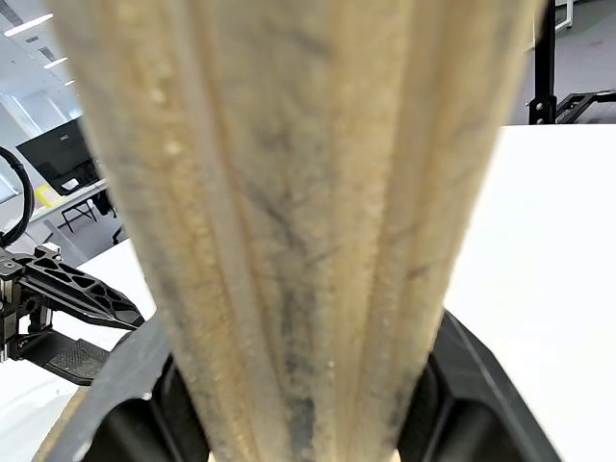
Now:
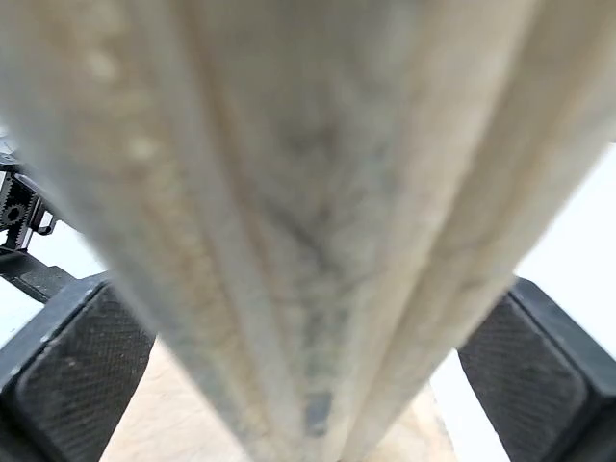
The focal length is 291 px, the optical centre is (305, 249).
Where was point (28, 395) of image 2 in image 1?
on the gripper
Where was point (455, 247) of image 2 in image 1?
moved
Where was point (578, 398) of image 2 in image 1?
on the gripper
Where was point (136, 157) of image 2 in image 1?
moved
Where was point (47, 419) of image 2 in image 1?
on the gripper
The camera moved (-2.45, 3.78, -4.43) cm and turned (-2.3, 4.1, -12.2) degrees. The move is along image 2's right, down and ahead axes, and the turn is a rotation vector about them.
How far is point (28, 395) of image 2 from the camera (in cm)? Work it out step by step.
In image 1: it moves with the camera, so can't triangulate
Depth ≈ 4.8 cm
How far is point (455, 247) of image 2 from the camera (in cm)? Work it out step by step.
In image 1: it moved, so can't triangulate
Depth ≈ 6.5 cm
